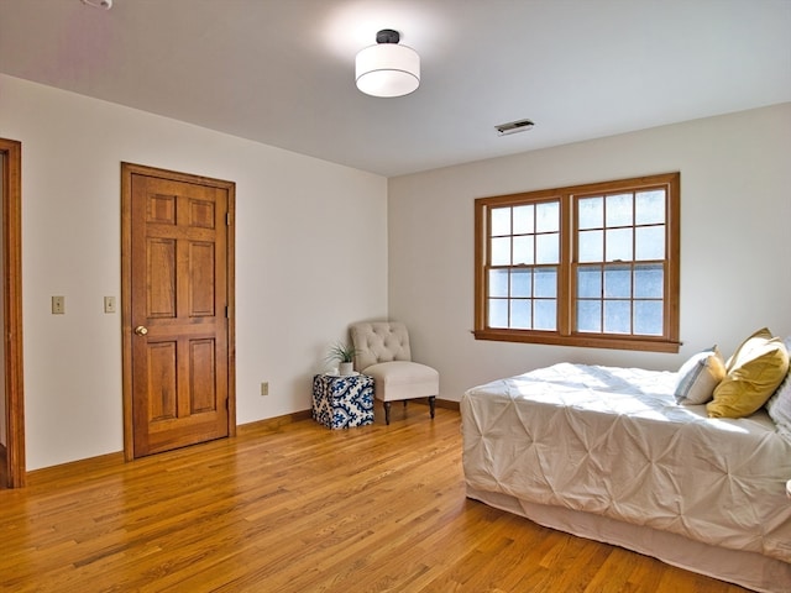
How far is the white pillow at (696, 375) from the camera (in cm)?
254.9
